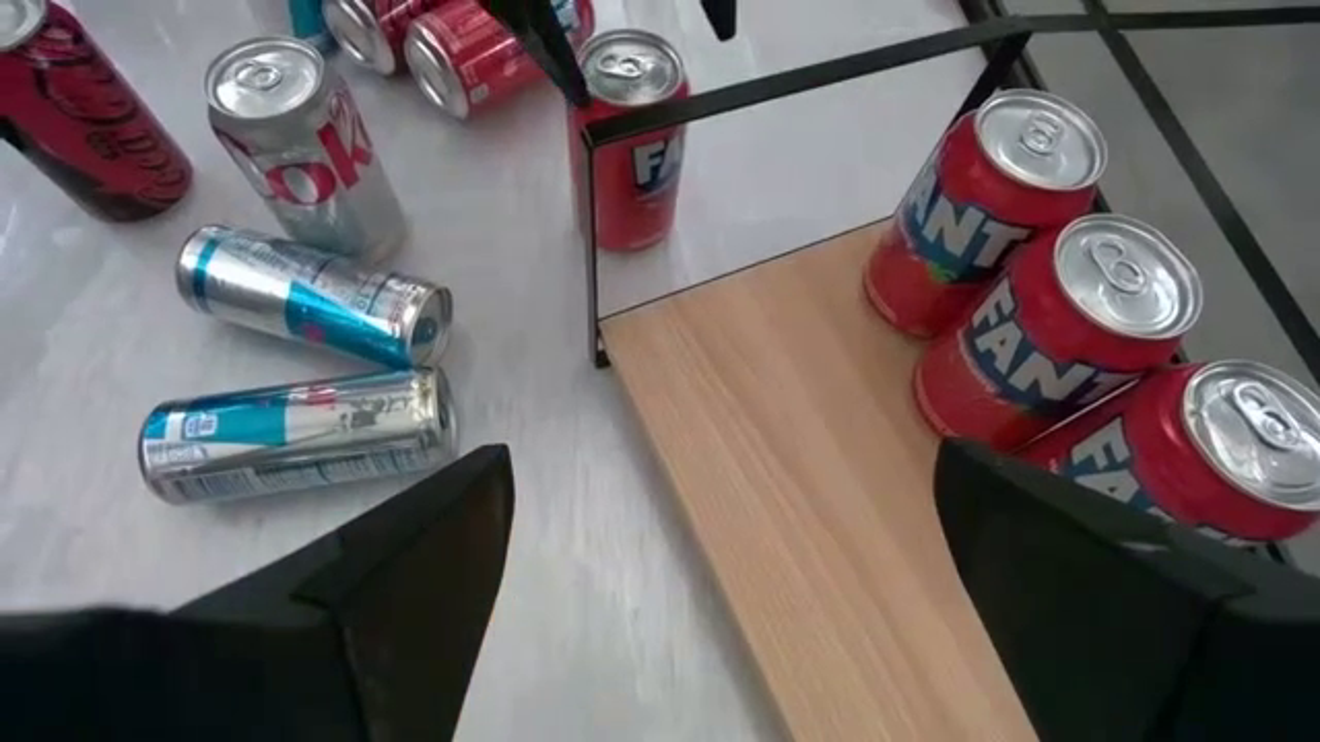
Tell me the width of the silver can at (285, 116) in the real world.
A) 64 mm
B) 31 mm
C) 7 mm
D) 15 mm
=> A
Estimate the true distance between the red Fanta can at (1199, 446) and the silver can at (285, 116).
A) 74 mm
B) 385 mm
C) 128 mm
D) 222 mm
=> B
